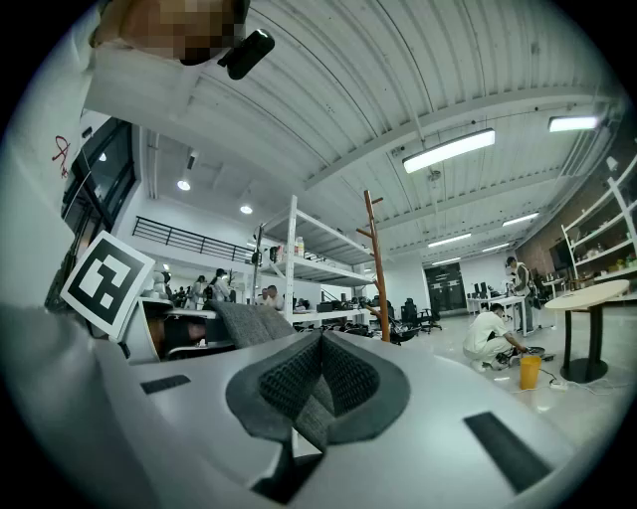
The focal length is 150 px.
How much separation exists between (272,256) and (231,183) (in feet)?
8.042

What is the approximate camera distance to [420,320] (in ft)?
13.548

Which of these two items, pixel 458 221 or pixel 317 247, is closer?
pixel 317 247

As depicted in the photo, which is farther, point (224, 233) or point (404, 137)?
point (224, 233)

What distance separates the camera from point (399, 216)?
3053 millimetres

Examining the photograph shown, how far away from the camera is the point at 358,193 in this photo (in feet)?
8.103

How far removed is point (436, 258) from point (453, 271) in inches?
34.43

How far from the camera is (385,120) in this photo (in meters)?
1.269

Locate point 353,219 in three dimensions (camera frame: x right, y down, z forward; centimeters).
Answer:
(74.3, -79.6, 325.7)

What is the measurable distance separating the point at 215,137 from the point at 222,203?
2276 mm

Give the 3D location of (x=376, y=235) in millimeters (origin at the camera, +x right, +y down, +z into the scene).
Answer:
(287, -101, 737)

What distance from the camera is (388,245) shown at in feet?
14.891

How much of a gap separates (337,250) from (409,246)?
11.682 feet

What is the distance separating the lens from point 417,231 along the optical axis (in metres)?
3.648

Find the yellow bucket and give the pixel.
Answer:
[530,369]

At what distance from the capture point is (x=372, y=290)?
20.436 ft

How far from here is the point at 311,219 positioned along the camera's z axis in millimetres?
1336

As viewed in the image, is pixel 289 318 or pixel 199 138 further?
pixel 199 138
